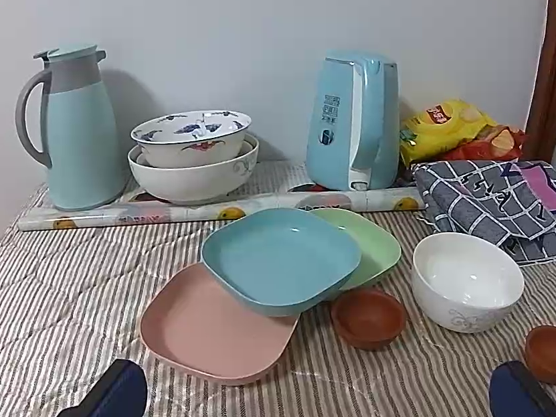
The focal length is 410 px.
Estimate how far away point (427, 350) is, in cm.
38.5
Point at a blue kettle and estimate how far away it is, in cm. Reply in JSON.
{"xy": [353, 138], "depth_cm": 55.9}
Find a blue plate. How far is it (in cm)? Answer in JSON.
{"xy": [283, 260], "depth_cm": 43.0}
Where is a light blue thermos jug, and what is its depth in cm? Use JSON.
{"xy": [82, 156], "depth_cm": 51.3}
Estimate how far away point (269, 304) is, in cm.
34.3
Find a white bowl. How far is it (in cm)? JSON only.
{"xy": [465, 281], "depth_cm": 44.2}
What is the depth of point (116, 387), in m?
0.090
